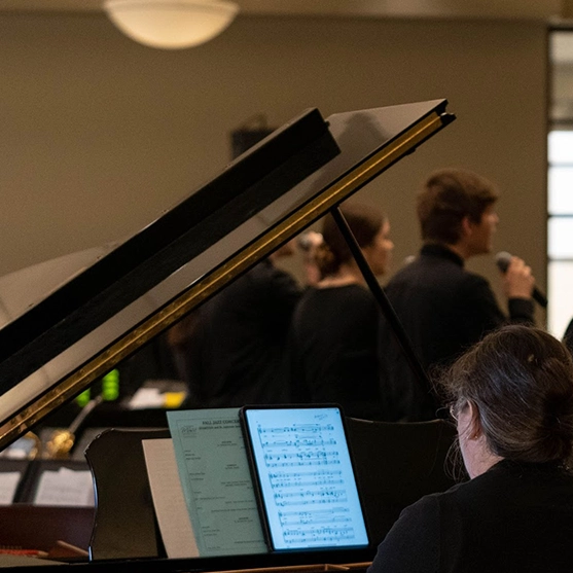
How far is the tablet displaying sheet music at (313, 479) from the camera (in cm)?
461.3
